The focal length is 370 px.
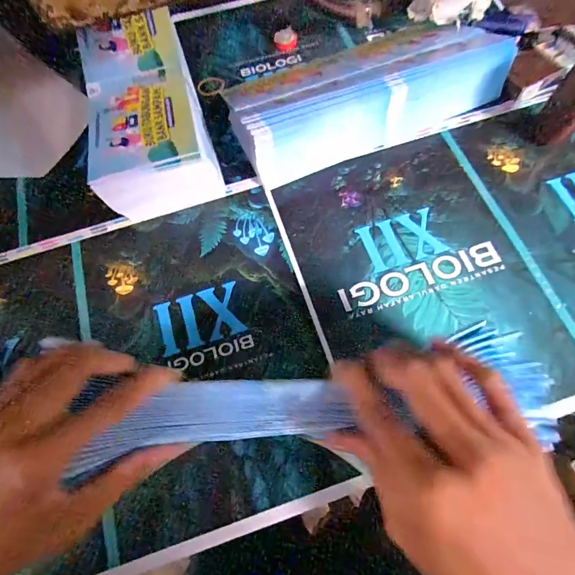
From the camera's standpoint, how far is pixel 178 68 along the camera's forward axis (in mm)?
415

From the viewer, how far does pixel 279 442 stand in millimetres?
315

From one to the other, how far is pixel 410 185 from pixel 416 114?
82 mm

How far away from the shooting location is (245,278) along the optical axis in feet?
1.23

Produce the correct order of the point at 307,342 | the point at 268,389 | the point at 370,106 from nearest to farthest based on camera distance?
the point at 268,389 < the point at 307,342 < the point at 370,106

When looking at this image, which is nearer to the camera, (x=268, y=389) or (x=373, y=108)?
(x=268, y=389)

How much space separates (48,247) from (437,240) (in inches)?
16.09

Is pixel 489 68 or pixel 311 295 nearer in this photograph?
pixel 311 295

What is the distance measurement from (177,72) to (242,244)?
0.21 m

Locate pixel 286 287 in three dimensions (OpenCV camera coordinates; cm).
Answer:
(-0.1, 0.0, 36.9)

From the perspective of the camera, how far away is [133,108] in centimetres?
38.9

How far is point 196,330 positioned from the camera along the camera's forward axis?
0.36 metres

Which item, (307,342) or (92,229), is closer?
(307,342)

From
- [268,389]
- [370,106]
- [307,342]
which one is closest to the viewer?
[268,389]

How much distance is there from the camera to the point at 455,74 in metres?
0.40

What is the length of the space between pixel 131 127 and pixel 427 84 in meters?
0.31

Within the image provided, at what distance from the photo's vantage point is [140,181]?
0.35m

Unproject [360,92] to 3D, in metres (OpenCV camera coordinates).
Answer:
(0.076, -0.202, 0.385)

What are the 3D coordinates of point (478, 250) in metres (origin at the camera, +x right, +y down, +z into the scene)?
(0.194, -0.037, 0.375)

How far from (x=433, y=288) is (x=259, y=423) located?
227 mm

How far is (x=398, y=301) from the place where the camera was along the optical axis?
1.176 feet

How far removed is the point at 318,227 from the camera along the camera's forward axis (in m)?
0.39

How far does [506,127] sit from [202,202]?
37.0 cm
